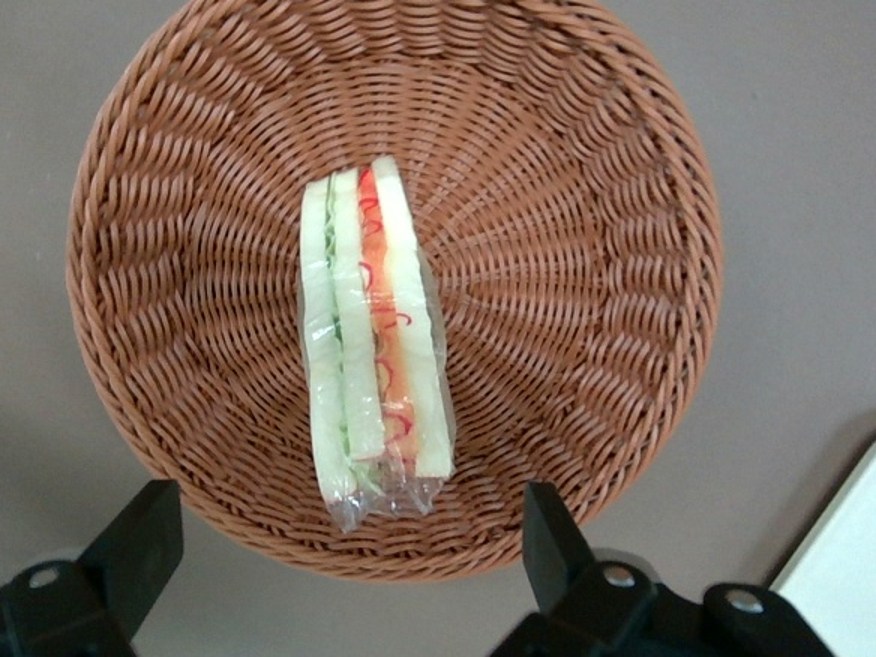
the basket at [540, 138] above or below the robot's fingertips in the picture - above
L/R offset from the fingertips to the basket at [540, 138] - 81 mm right
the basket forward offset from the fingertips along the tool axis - 140 mm
